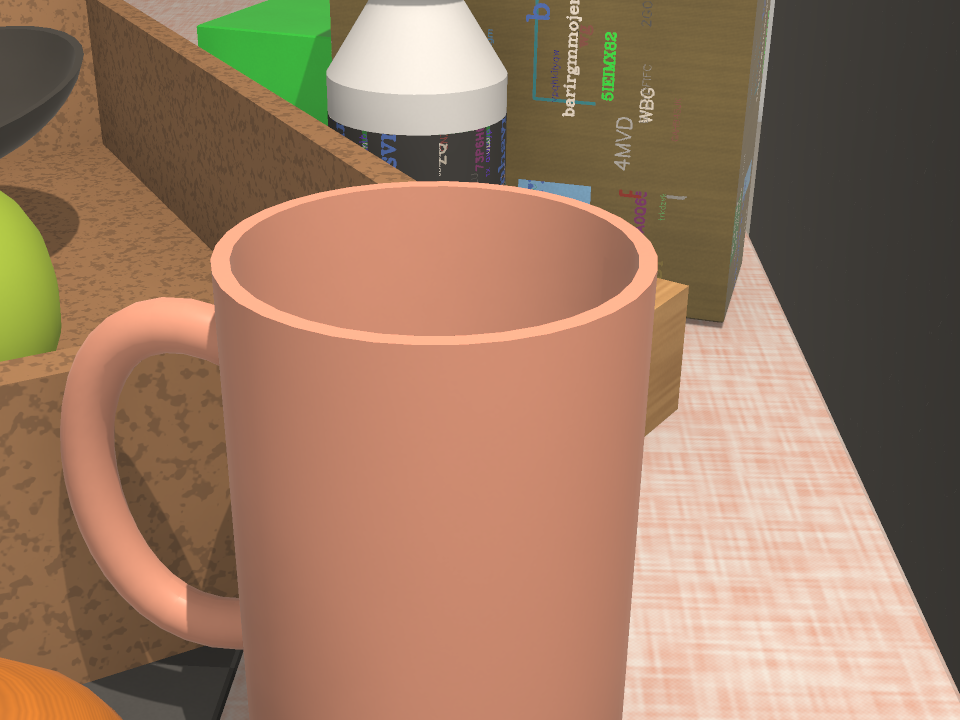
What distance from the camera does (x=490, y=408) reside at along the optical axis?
0.606 feet

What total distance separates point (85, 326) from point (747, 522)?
0.760ft

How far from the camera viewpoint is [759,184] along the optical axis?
4.900 ft

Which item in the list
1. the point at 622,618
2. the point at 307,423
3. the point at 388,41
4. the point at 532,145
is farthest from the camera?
the point at 532,145

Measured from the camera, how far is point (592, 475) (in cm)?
20.0

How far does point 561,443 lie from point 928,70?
0.800m

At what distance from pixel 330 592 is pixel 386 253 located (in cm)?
7.2

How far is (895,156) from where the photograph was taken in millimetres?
973

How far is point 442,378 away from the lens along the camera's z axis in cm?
18.2

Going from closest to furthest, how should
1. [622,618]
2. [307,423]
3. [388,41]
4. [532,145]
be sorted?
[307,423], [622,618], [388,41], [532,145]

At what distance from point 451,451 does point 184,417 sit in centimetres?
9.2

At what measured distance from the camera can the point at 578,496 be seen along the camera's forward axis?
19.9cm

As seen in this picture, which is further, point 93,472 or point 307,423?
point 93,472

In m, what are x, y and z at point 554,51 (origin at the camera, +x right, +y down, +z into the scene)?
(0.024, -0.101, 0.422)

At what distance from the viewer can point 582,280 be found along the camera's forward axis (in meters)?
0.236

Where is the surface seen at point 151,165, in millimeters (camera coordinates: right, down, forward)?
(-141, -83, 552)

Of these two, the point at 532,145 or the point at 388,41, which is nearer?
the point at 388,41

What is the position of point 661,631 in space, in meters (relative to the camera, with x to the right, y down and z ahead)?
(0.042, 0.062, 0.296)

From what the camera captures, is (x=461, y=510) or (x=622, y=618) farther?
(x=622, y=618)

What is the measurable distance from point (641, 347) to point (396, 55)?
20.6cm

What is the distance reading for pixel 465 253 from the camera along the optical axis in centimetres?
24.7

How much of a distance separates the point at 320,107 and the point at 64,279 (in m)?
0.162

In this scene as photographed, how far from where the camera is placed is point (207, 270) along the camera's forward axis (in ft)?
1.577
